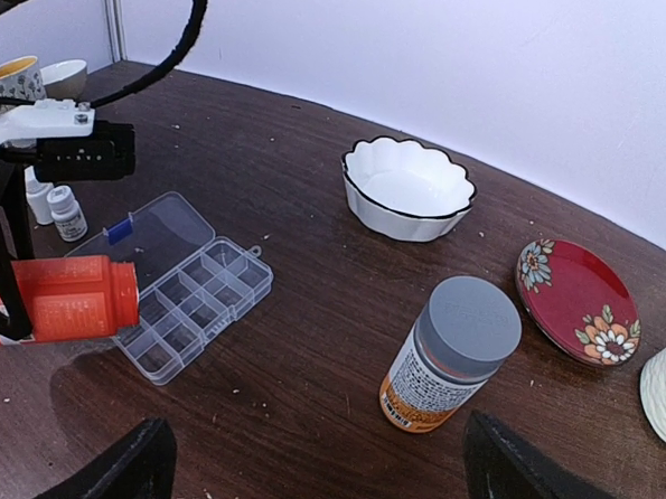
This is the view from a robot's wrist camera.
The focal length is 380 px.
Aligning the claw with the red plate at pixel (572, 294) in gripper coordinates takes 259 mm right and 92 mm down.
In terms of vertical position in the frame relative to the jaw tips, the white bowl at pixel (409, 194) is further up.
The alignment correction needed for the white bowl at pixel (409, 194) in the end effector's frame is 103 mm right and 31 mm down.
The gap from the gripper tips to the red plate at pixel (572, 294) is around 345 mm.
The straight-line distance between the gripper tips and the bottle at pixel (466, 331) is 102 mm.
